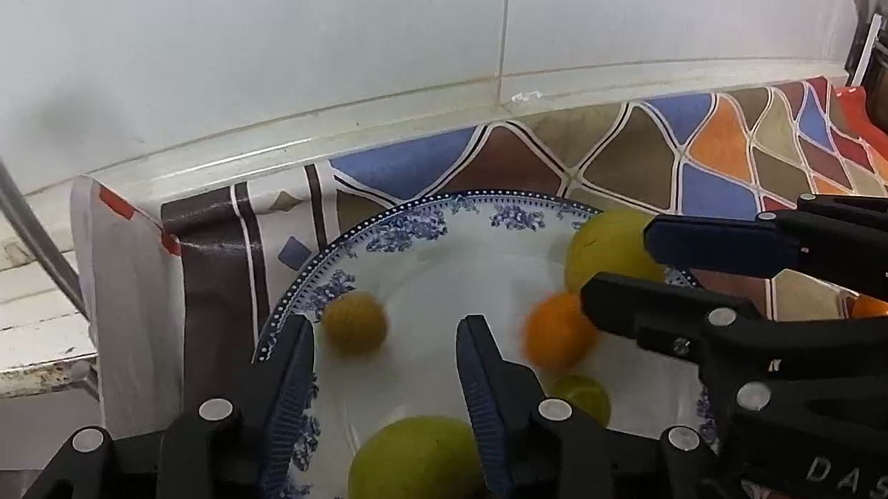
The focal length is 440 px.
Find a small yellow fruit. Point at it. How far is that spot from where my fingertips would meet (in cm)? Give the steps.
Where the fingertips would meet: at (384, 329), depth ≈ 13.1 cm
Small yellow fruit: at (355, 321), depth ≈ 18.2 cm
Forward = object depth − fingertip depth = 18.2 − 13.1 = 5.1 cm
Right of the fingertips ≈ -1.2 cm
Down from the fingertips ≈ 1.0 cm
Straight-line distance = √(forward² + right² + down²) = √(5.1² + (-1.2)² + 1.0²) = 5.3 cm
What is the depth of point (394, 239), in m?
0.225
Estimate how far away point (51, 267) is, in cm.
12.1
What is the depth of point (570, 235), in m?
0.222
